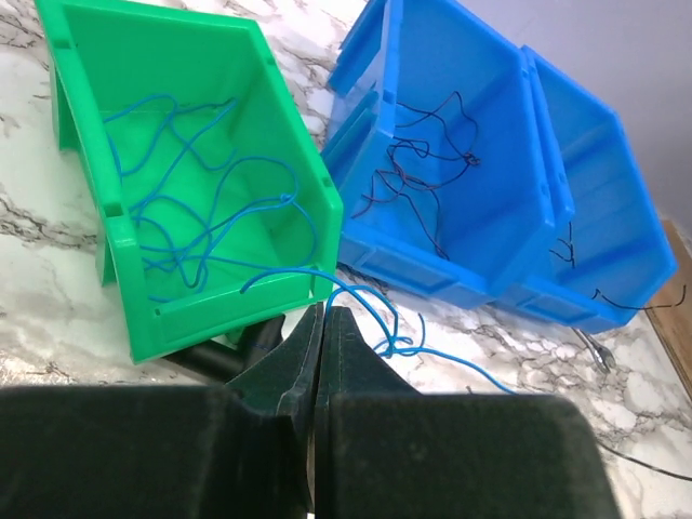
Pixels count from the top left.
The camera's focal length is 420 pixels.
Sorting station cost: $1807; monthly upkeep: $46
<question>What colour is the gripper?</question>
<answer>The gripper is black.</answer>
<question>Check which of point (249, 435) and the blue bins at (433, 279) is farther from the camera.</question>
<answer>blue bins at (433, 279)</answer>
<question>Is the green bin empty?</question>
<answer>No, it holds strands</answer>
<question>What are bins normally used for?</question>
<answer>Storing and sorting items</answer>
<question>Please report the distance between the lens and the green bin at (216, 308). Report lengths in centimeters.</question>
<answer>22.1</answer>
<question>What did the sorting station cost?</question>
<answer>The sorting station cost $1807.</answer>
